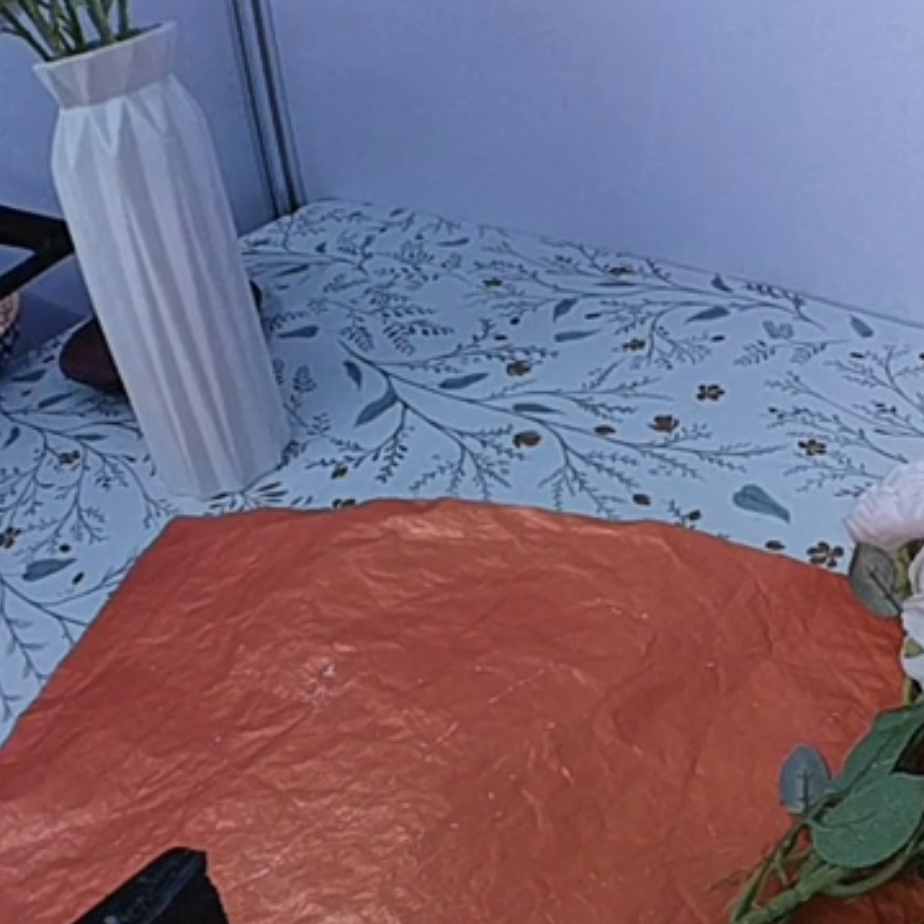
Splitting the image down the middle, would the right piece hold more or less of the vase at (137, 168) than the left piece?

less

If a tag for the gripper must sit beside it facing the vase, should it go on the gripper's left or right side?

left

